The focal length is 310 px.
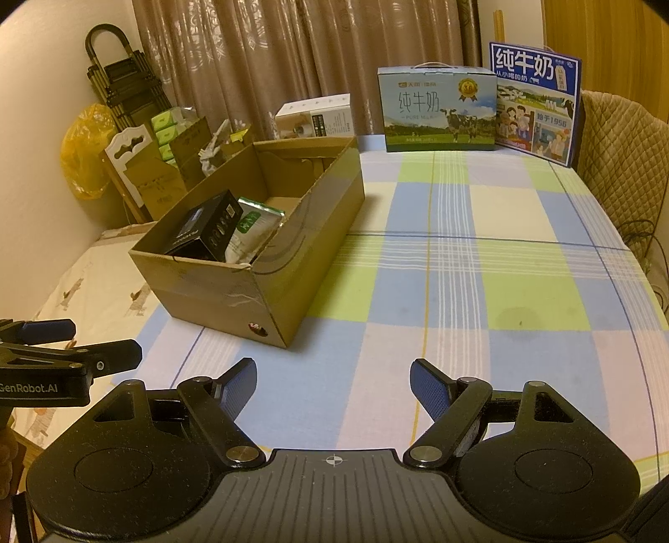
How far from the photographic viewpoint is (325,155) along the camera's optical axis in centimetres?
51.3

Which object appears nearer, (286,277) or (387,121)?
(286,277)

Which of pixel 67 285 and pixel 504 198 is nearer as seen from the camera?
pixel 504 198

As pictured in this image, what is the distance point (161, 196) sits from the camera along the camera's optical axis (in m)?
1.182

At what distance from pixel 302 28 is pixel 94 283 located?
5.066ft

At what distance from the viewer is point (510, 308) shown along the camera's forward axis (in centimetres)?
34.4

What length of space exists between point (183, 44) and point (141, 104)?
452mm

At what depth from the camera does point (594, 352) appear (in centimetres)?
27.0

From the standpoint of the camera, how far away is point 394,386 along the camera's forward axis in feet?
1.002

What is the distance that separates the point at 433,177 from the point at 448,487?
2.070 ft

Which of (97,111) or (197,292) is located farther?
(97,111)

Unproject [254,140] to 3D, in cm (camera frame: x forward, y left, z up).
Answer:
(118.9, 33.1, 62.8)

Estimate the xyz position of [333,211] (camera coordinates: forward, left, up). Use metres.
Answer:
(0.427, -0.001, 0.108)

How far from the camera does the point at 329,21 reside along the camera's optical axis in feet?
3.739

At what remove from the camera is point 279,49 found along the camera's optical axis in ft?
4.225

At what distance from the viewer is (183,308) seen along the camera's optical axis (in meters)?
0.386

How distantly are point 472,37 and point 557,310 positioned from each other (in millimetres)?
1443
